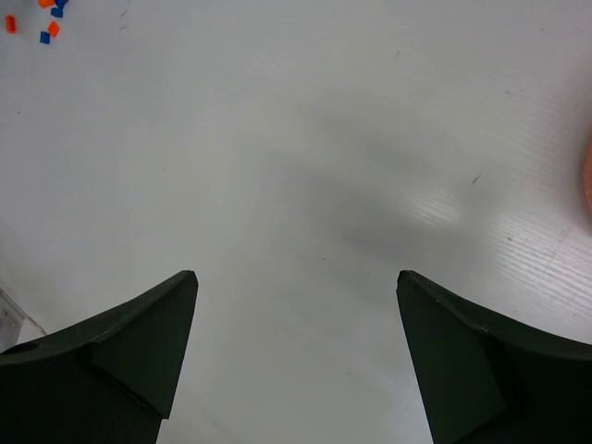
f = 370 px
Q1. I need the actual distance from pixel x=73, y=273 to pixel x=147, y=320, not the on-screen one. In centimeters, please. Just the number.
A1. 51.4

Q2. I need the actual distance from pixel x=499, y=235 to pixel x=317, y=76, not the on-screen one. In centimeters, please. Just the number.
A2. 22.6

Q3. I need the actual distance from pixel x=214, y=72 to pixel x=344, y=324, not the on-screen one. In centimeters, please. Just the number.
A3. 31.2

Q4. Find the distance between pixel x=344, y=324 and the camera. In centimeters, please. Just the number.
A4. 36.2

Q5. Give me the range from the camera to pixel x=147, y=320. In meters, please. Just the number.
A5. 0.101

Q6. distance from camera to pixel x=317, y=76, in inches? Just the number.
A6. 14.3

